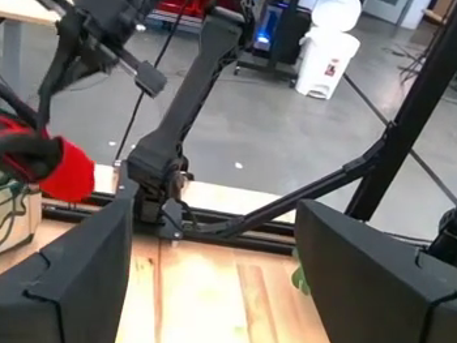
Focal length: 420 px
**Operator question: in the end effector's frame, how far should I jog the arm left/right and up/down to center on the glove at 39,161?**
left by 0.158 meters; down by 0.109 meters

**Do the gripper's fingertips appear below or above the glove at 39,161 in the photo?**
below

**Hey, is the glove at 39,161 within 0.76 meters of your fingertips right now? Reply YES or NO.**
YES

